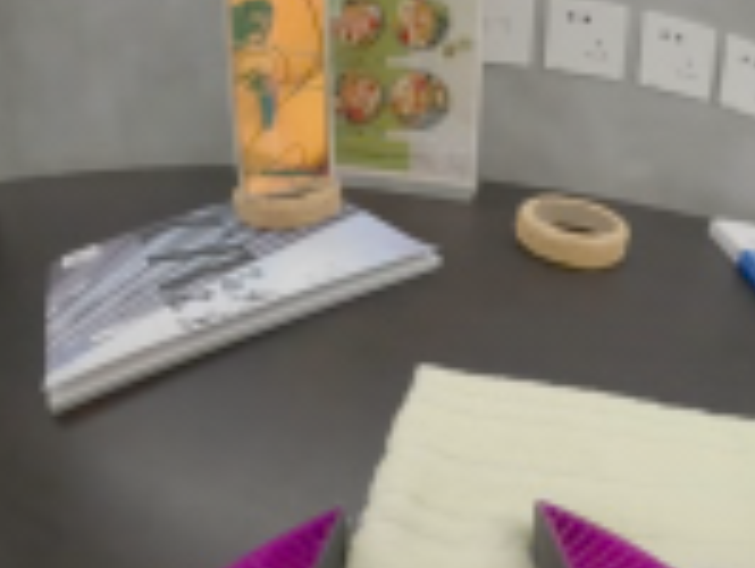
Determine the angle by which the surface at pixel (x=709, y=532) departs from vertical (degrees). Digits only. 89
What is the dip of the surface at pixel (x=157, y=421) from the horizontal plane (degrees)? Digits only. 0
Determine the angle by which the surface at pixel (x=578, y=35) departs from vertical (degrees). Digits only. 2
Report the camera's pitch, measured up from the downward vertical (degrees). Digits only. 60
